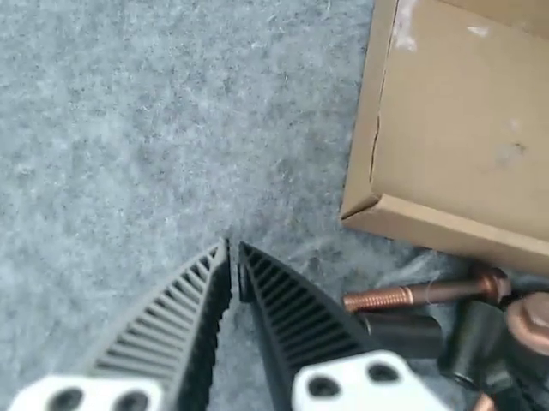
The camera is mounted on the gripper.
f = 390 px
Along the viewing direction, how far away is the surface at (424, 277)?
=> Approximately 0.171 m.
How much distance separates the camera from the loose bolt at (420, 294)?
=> Approximately 0.167 m.
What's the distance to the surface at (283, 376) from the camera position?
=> Approximately 0.078 m.
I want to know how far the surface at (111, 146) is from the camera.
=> Approximately 0.174 m.
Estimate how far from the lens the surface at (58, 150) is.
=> Approximately 0.169 m.
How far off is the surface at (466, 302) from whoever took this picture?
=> Approximately 0.171 m.
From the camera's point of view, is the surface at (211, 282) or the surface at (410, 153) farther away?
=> The surface at (410, 153).
